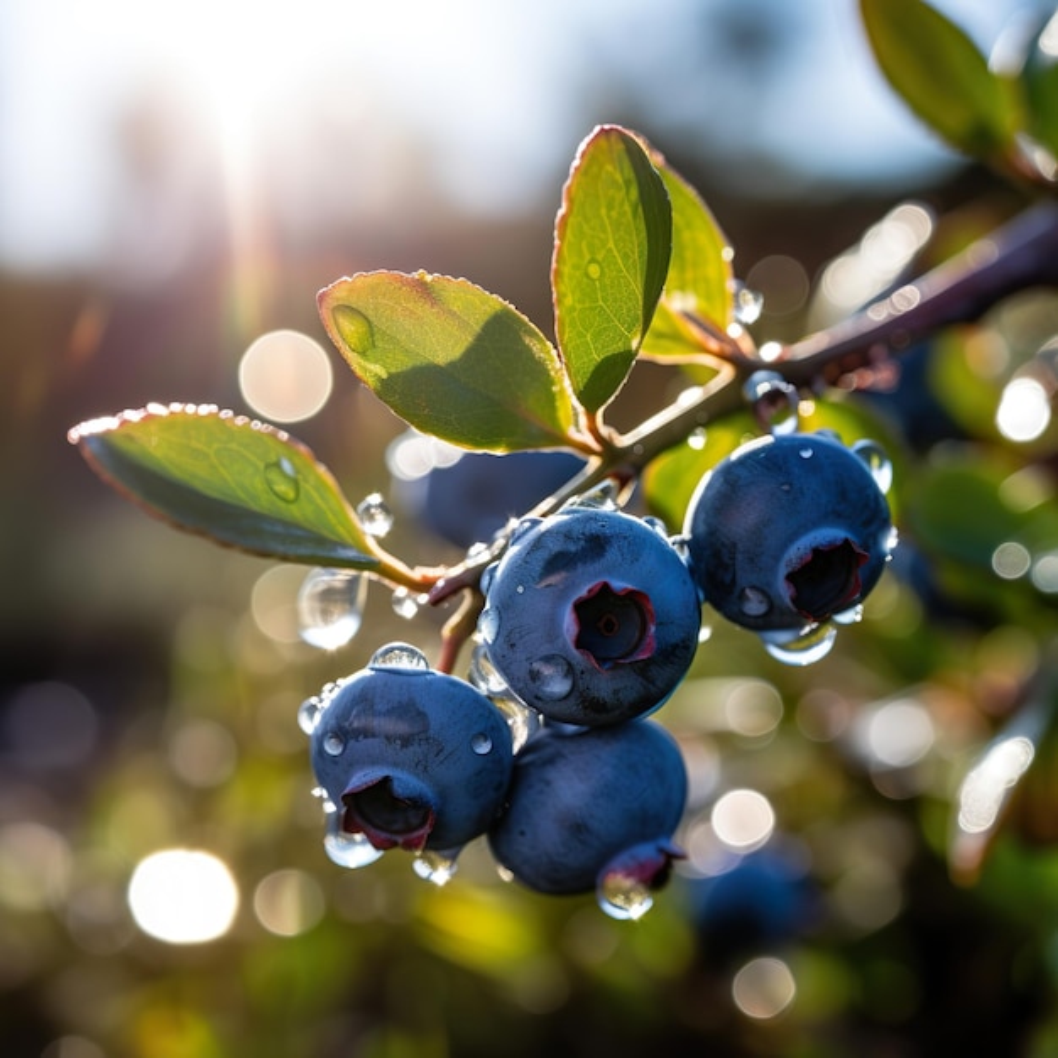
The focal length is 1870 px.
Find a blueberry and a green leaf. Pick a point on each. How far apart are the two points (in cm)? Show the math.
Blueberry: pixel (590, 616), depth: about 11.3 cm
Green leaf: pixel (229, 482), depth: about 12.2 cm
Offset in the image plane: about 2.5 cm
Depth offset = 12.2 - 11.3 = 0.9 cm
Distance = sqrt(offset in the image plane^2 + depth offset^2) = sqrt(2.5^2 + 0.9^2) = 2.7 cm
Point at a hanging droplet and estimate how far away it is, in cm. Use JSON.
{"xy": [330, 607], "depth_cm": 13.3}
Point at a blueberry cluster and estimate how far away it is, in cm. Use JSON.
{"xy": [592, 671], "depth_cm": 11.2}
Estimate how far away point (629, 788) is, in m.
0.125
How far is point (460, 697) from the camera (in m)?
0.118
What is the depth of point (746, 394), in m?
0.131
